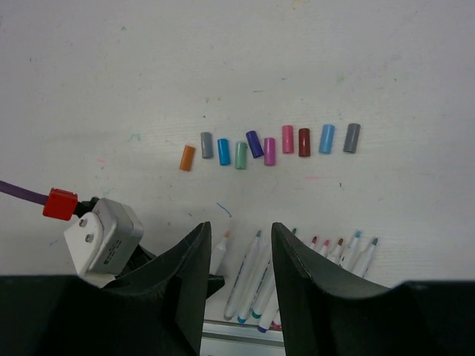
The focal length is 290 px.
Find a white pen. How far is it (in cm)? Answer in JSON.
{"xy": [253, 250], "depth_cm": 33.8}
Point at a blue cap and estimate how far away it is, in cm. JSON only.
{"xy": [329, 129], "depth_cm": 31.3}
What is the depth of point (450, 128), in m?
0.292
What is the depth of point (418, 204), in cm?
29.8
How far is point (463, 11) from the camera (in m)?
0.291
